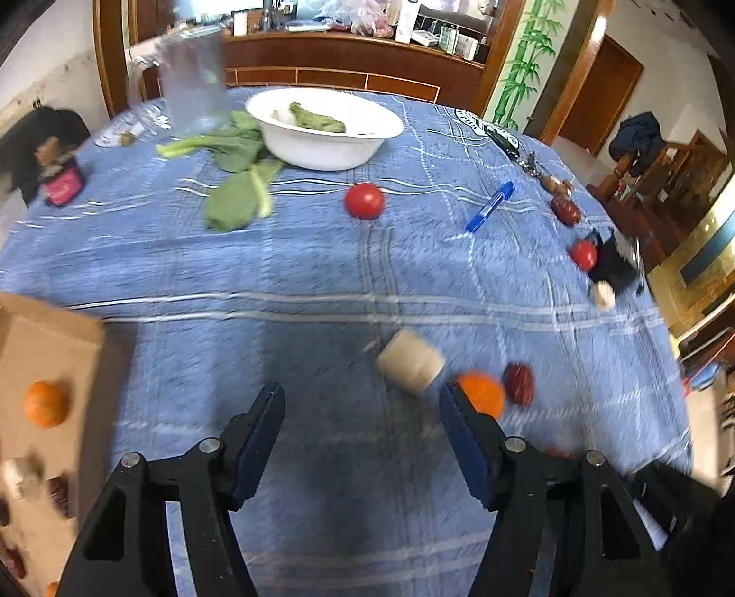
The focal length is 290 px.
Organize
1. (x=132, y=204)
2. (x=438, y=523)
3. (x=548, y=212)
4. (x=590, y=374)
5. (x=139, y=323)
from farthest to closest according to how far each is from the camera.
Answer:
(x=548, y=212)
(x=132, y=204)
(x=590, y=374)
(x=139, y=323)
(x=438, y=523)

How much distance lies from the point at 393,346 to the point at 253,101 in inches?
9.96

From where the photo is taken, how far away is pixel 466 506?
0.12 metres

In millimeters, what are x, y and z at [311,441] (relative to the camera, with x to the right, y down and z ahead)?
(-29, 73, 135)

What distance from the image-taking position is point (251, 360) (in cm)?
15.3

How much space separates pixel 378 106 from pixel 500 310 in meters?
0.25

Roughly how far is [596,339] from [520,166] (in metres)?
0.28

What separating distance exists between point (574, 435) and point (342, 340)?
181mm

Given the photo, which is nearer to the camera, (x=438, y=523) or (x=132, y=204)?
(x=438, y=523)

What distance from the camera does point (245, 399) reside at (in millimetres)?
140

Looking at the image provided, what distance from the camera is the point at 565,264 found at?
244mm

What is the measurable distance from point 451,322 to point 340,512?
0.443 ft

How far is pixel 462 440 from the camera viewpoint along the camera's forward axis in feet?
0.28

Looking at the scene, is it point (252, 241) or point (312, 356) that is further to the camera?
point (252, 241)

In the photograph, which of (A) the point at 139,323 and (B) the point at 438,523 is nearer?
(B) the point at 438,523

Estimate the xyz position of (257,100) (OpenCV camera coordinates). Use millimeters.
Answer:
(-105, -192, 219)

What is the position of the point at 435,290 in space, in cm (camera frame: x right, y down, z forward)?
(4.7, -0.6, 20.1)

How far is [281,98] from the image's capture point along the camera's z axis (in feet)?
0.82

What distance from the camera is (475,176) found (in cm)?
30.1

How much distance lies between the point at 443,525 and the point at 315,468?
78 millimetres

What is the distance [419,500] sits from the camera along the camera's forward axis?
12.6 cm

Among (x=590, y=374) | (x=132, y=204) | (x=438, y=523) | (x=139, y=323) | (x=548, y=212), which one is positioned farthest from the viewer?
(x=548, y=212)

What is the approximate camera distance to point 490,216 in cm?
26.3
